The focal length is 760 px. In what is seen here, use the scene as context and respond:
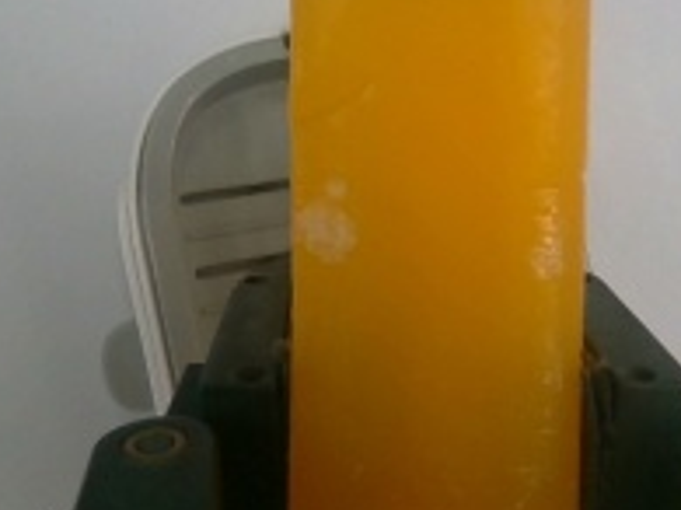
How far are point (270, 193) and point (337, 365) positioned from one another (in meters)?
0.094

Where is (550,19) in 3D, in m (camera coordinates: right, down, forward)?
(0.021, -0.023, 0.075)

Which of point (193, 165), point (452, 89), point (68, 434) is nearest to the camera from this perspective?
point (452, 89)

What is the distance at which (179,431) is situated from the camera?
74 mm

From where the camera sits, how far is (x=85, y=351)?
201 mm

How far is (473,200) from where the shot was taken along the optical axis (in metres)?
0.075

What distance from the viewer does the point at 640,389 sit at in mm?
74

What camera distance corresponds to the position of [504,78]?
0.075m

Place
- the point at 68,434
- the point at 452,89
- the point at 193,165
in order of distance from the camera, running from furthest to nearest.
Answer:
1. the point at 68,434
2. the point at 193,165
3. the point at 452,89

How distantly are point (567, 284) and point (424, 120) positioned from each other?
2.2 cm

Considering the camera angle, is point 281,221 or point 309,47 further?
point 281,221

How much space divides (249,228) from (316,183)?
90 mm

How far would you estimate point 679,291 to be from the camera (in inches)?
8.50

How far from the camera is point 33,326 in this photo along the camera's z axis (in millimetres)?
200

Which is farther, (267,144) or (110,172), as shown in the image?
(110,172)

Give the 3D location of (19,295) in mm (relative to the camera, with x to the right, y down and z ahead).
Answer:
(-85, 11, 201)

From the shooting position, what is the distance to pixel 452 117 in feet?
0.246

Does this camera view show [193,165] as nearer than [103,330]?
Yes

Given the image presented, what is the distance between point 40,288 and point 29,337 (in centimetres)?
1.3

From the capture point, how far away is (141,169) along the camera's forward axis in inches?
6.00

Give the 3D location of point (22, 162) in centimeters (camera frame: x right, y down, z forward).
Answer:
(-8.4, -2.5, 20.3)

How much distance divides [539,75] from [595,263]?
151 mm
